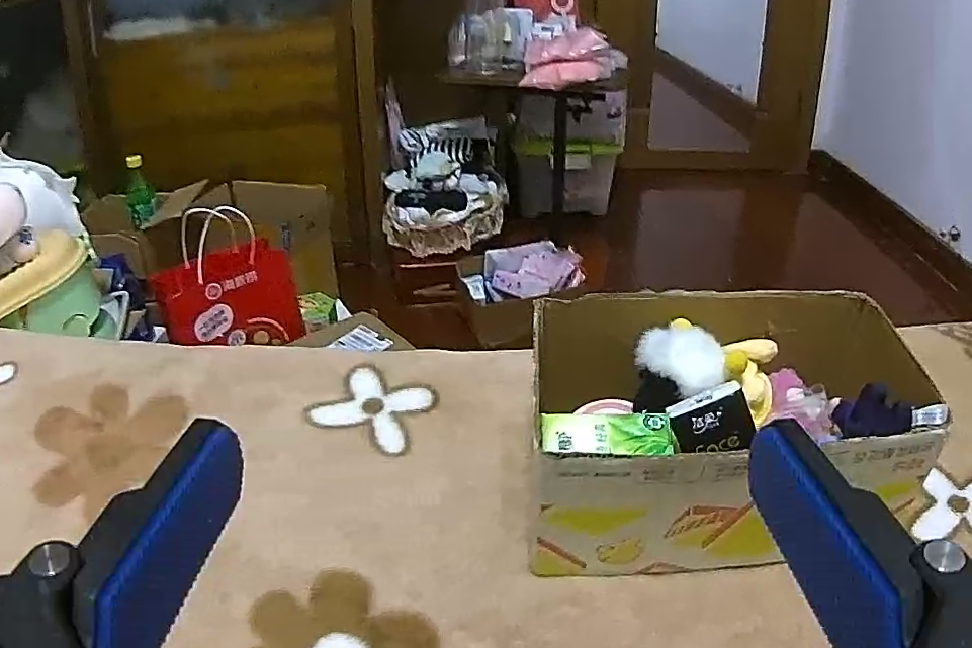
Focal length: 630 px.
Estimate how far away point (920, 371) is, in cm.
31.5
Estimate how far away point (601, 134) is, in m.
1.606
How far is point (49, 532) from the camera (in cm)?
32.2
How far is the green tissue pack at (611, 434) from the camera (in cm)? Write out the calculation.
Physical size ≈ 7.2 cm
Edges: (541, 434), (673, 434)
Size in the image = 673 - 541 = 132 px
Depth = focal length · physical size / size in the image = 630 · 7.2 / 132 = 34.4 cm
